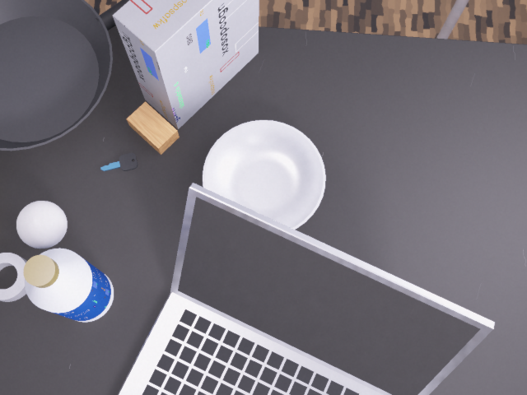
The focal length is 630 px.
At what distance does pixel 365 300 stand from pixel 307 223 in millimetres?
190

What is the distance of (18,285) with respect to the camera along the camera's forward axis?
0.748 metres

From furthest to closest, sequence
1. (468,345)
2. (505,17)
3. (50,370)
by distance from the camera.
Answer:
(505,17)
(50,370)
(468,345)

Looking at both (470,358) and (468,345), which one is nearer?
(468,345)

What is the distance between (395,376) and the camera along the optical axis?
0.691m

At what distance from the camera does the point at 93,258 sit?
778 mm

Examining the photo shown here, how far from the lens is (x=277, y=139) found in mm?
808

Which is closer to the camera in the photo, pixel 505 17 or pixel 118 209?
pixel 118 209

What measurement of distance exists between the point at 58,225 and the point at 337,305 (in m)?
0.342

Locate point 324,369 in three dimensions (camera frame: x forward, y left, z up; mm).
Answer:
(733, -70, -200)

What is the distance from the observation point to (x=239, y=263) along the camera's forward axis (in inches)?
26.15

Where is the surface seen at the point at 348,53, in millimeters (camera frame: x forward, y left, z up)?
(863, -117, 198)

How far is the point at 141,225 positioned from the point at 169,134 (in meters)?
0.121

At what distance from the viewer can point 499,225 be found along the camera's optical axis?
0.797m

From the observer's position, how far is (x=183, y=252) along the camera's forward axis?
0.691 metres

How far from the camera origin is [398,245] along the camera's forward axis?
0.788m

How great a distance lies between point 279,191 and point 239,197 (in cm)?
5.2
